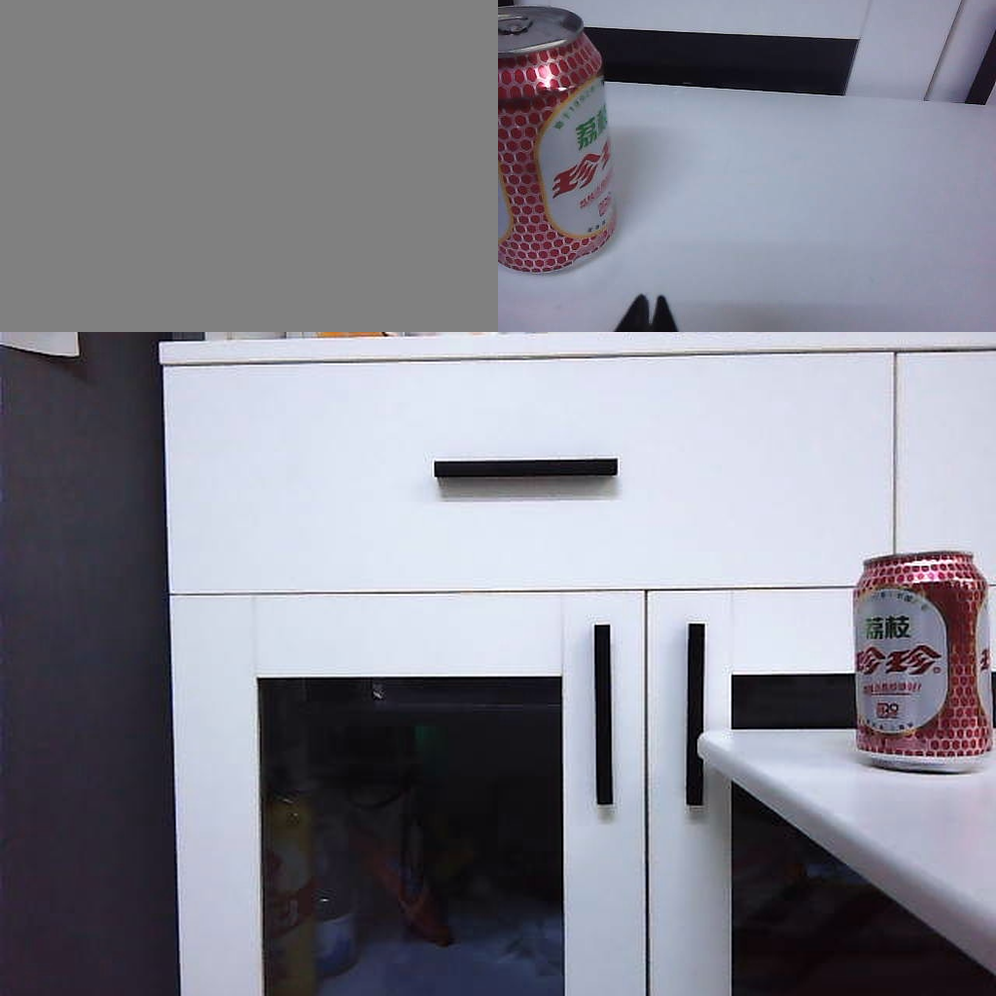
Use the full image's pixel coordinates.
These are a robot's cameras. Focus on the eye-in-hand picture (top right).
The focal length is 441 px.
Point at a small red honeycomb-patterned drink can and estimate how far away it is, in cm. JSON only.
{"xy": [524, 141], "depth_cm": 16.8}
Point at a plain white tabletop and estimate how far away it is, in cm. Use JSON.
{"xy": [782, 196], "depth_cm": 26.8}
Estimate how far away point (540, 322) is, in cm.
19.3
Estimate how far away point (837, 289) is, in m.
0.215
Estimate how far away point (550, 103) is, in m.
0.164
